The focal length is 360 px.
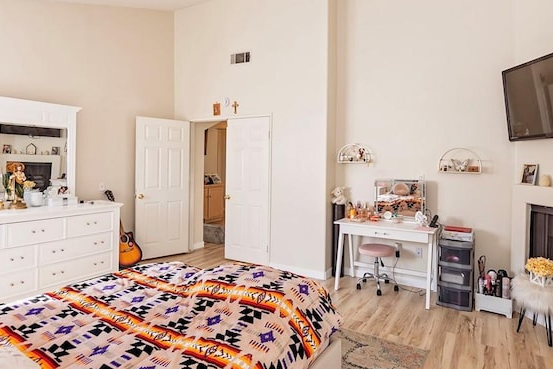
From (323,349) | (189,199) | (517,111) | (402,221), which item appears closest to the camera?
(323,349)

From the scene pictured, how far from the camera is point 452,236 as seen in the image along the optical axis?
343cm

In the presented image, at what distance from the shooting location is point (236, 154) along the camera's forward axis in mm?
4904

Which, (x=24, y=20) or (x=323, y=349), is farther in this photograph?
(x=24, y=20)

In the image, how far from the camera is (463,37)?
3663 millimetres

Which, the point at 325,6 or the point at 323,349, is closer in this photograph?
the point at 323,349

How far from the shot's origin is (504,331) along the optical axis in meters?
2.89

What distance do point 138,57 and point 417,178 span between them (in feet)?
13.1

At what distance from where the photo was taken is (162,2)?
482 centimetres

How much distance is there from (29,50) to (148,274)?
10.6 ft

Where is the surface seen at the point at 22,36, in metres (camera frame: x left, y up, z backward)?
(2.73, 1.59, -3.89)

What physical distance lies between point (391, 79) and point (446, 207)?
1567mm

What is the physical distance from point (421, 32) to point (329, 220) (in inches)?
92.8

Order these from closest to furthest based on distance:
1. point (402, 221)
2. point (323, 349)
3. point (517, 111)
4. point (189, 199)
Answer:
point (323, 349) < point (517, 111) < point (402, 221) < point (189, 199)

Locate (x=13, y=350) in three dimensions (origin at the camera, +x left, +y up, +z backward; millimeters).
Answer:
(861, -543, -1192)

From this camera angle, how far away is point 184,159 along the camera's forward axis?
17.3 feet

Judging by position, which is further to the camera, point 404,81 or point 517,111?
point 404,81

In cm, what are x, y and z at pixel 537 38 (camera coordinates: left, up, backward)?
(-231, 129, -310)

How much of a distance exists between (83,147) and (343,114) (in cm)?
324

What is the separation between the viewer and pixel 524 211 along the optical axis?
127 inches

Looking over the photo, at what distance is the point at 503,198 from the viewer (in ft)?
11.6

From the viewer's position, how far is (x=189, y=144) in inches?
210

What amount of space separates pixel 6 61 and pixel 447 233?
484 cm
